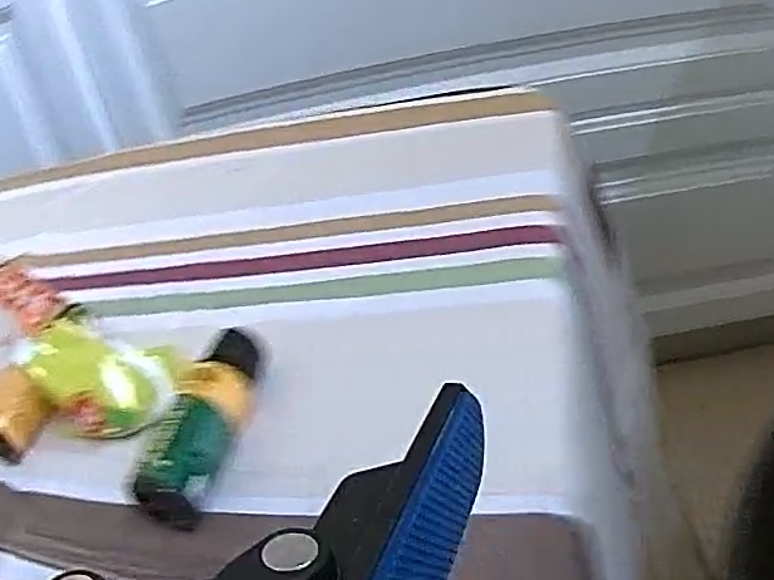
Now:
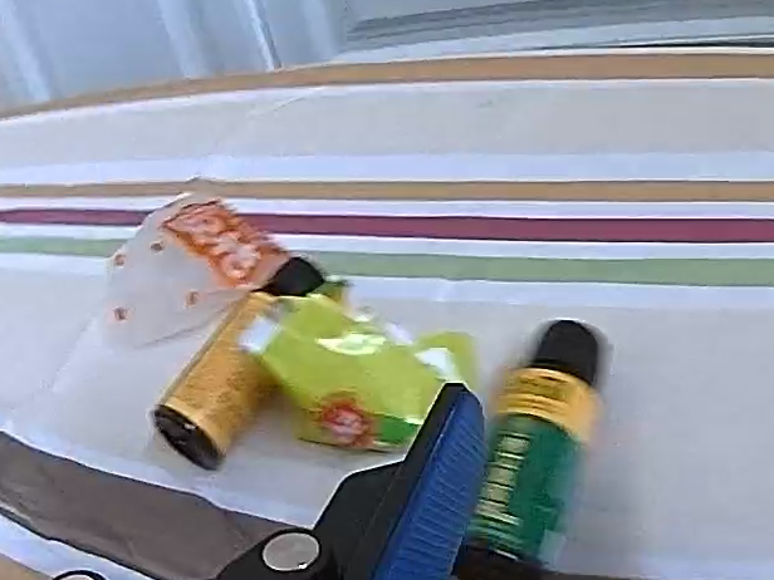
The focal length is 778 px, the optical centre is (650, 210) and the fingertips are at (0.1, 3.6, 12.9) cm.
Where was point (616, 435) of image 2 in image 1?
[274, 409]
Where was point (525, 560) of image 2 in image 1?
[180, 495]
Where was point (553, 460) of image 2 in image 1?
[198, 424]
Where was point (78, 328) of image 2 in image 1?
out of view
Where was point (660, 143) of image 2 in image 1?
[357, 187]
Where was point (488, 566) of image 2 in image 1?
[158, 502]
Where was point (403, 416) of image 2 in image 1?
[126, 407]
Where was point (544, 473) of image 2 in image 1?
[191, 433]
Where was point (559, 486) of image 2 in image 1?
[201, 441]
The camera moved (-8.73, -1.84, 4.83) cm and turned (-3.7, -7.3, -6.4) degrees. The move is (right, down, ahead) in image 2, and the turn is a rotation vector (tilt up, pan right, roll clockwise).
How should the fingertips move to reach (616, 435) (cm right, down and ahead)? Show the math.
In image 1: (274, 409)
Lens distortion: too large to triangulate
Depth ≈ 18.9 cm
Right of the camera ≈ -0.9 cm
Down from the camera ≈ 5.6 cm
Offset = (right, down, depth) − fingertips = (-0.9, 5.6, 18.9) − (0.1, 3.6, 12.9) = (-1.0, 2.0, 6.0) cm
Would the fingertips close on that exact spot? no
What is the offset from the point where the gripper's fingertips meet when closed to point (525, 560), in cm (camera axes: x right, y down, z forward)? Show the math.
In image 1: (180, 495)
Lens distortion: too large to triangulate
Depth ≈ 14.4 cm
Right of the camera ≈ -2.5 cm
Down from the camera ≈ 7.1 cm
Offset = (right, down, depth) − fingertips = (-2.5, 7.1, 14.4) − (0.1, 3.6, 12.9) = (-2.6, 3.5, 1.5) cm
Would the fingertips close on that exact spot? no
